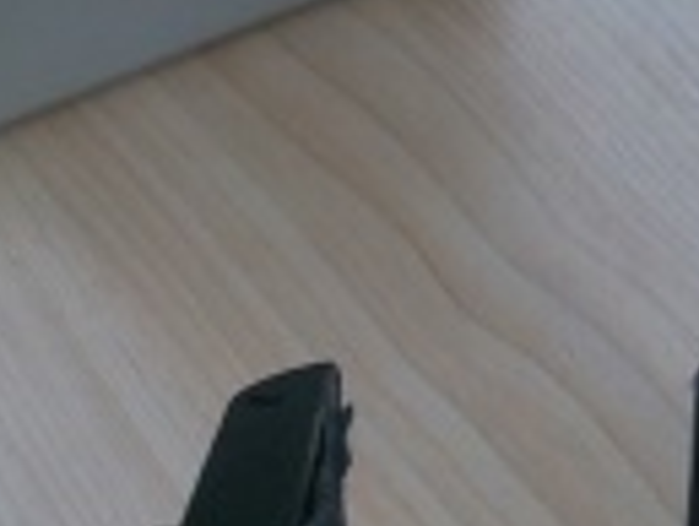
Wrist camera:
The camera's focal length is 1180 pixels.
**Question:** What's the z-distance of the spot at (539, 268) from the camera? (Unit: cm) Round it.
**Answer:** 25 centimetres.

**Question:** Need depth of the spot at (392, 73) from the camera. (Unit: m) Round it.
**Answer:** 0.26 metres.

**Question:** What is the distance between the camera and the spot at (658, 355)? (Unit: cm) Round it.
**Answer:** 24 centimetres.

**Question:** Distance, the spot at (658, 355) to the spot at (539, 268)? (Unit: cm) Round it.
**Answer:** 3 centimetres.

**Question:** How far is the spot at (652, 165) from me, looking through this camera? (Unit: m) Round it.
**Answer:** 0.25 metres.

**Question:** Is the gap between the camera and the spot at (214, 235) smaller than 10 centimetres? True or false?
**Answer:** False.

